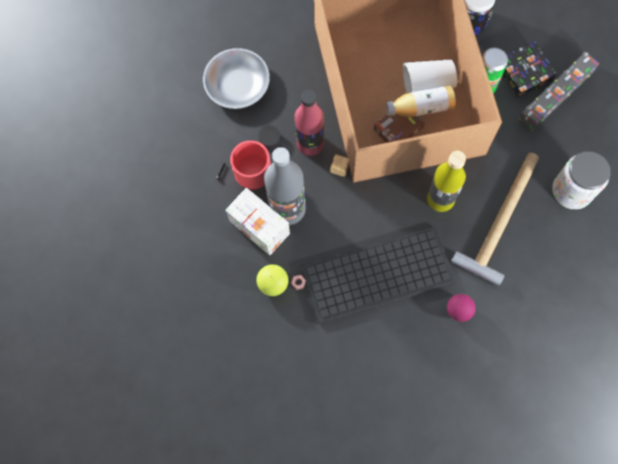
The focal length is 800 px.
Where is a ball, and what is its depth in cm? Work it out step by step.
Position in the image: (461, 307)
Edges: (451, 317), (471, 297)
Span in the image = sqrt((471 - 451)**2 + (317 - 297)**2) = 28 px
Physical span ~ 5.5 cm
Distance from the camera = focal length * physical span / span in the image = 800 * 5.5 / 28 = 157.1 cm
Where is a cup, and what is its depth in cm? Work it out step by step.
Position in the image: (429, 75)
Edges: (428, 62), (431, 88)
Span in the image = sqrt((431 - 428)**2 + (88 - 62)**2) = 26 px
Physical span ~ 5.8 cm
Distance from the camera = focal length * physical span / span in the image = 800 * 5.8 / 26 = 178.5 cm
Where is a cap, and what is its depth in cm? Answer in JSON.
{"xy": [269, 137], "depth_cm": 177.9}
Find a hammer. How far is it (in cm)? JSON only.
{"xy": [497, 228], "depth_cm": 170.6}
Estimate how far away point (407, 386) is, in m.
1.638
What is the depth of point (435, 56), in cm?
185.3
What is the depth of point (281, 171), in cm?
150.3
